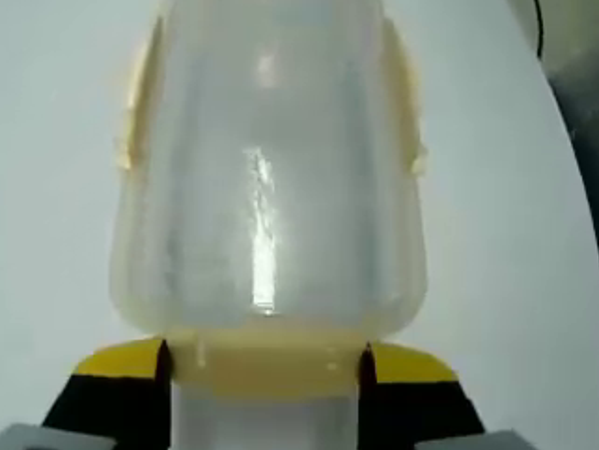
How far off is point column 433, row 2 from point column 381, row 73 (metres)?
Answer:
approx. 0.135 m
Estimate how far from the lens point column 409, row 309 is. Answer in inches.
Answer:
approx. 7.6 in
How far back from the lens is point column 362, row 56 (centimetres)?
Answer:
approx. 20.1 cm
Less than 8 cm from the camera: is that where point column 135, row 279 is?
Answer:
no
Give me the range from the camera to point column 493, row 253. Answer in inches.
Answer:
approx. 8.4 in
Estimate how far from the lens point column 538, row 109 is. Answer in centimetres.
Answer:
approx. 24.8 cm
